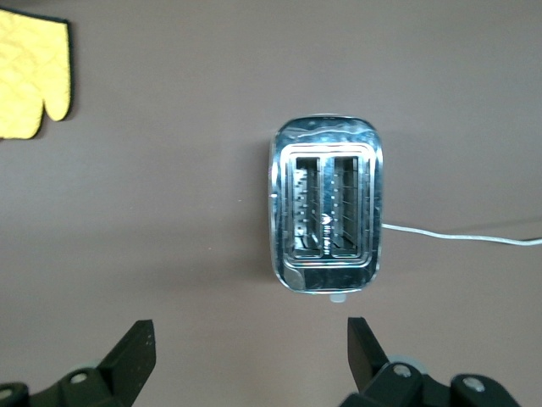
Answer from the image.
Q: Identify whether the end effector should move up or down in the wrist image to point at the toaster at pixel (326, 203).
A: The gripper should go up.
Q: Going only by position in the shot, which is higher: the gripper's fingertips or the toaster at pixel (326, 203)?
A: The toaster at pixel (326, 203) is higher in the shot.
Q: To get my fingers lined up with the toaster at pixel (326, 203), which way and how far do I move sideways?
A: Estimate: 0.087 m to the right.
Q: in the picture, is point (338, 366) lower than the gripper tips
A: Yes.
